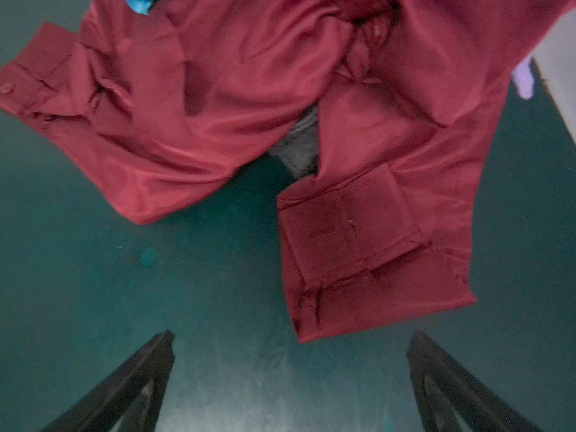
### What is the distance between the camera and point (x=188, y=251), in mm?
around 203 mm

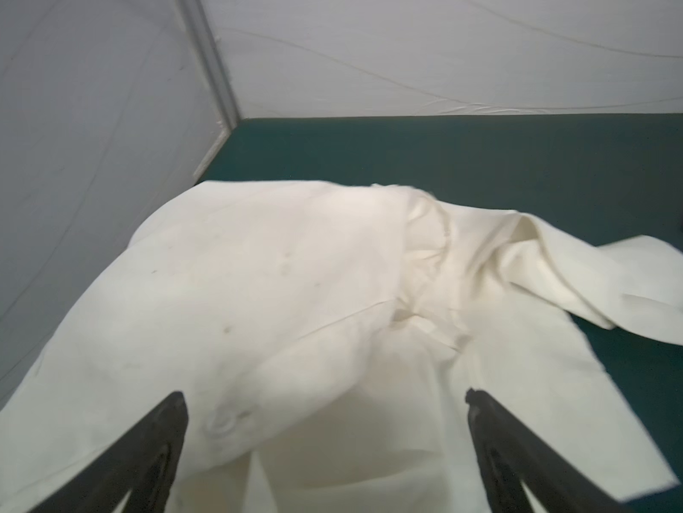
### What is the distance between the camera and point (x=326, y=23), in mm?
around 375 mm

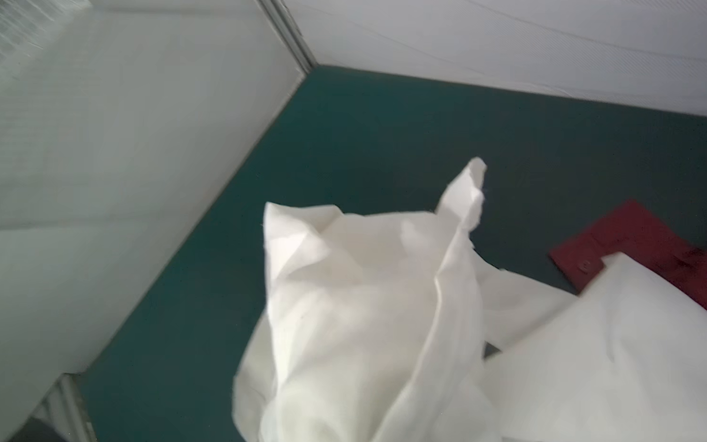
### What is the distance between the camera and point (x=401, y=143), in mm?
around 507 mm

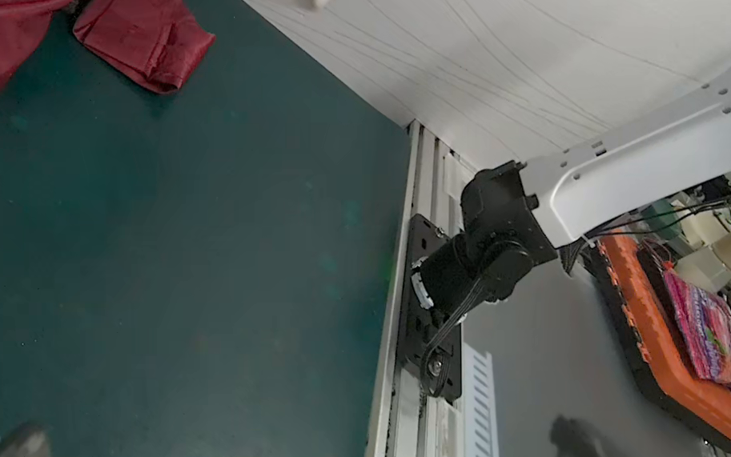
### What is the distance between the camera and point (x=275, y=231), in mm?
around 487 mm

